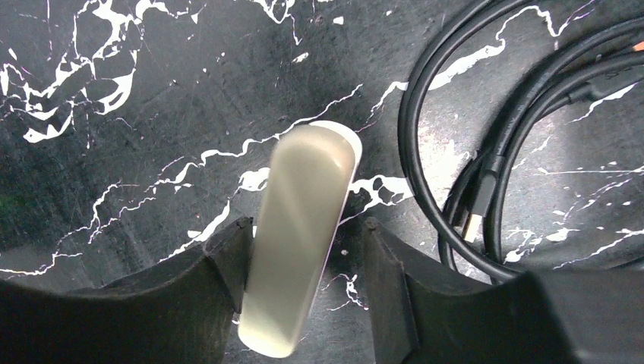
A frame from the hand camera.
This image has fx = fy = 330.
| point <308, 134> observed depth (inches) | 5 |
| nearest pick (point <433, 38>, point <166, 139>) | point <433, 38> |
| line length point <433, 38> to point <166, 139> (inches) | 6 |
